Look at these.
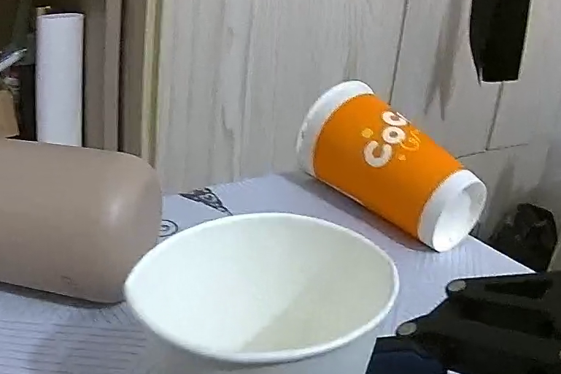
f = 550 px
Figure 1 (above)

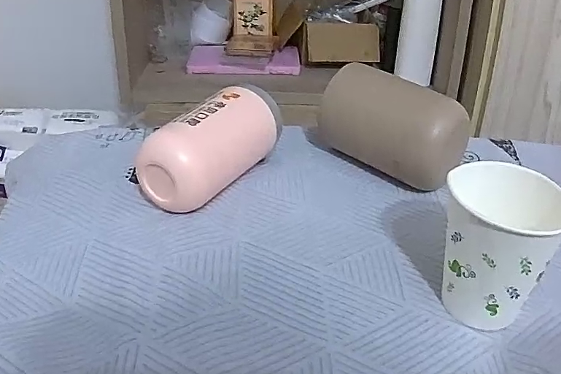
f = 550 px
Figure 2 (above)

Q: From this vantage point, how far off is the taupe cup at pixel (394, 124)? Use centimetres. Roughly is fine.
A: From the lens, the taupe cup at pixel (394, 124) is about 38 centimeters away.
